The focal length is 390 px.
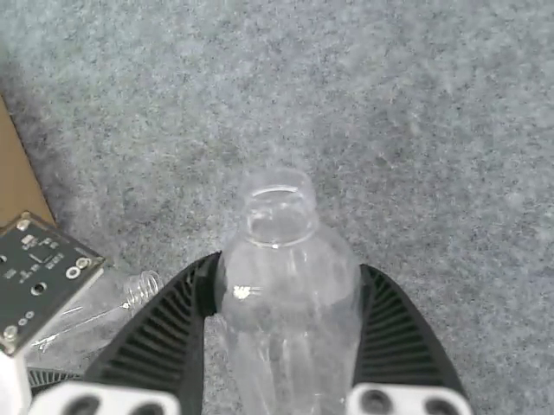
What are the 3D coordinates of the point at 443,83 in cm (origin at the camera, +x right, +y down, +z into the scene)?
(10.0, -7.9, 24.8)

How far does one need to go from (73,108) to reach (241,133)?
129 millimetres

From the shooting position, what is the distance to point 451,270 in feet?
0.734

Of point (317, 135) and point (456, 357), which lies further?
point (317, 135)

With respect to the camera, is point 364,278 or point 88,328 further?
point 88,328

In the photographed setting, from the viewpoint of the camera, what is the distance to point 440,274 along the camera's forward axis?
224mm

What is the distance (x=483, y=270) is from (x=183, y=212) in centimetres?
18.3

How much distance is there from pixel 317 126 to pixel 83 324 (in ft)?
0.616

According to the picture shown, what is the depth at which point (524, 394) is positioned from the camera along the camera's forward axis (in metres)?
0.206

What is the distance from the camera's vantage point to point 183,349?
3.63 inches

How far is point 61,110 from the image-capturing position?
0.285 m

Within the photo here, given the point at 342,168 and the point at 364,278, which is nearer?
the point at 364,278

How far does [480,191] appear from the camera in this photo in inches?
9.10

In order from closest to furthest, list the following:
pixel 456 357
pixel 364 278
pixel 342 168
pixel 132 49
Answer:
1. pixel 364 278
2. pixel 456 357
3. pixel 342 168
4. pixel 132 49

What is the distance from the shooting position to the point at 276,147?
253 millimetres

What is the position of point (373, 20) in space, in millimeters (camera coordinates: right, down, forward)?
(60, -127, 265)

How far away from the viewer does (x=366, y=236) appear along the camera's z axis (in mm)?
233

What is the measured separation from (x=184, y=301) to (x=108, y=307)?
15.8cm

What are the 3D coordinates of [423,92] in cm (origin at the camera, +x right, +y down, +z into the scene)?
(8.8, -7.3, 24.9)

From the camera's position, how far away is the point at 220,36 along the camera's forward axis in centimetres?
27.9

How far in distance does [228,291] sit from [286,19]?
221 millimetres

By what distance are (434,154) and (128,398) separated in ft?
0.709

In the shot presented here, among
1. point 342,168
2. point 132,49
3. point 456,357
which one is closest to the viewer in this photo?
point 456,357
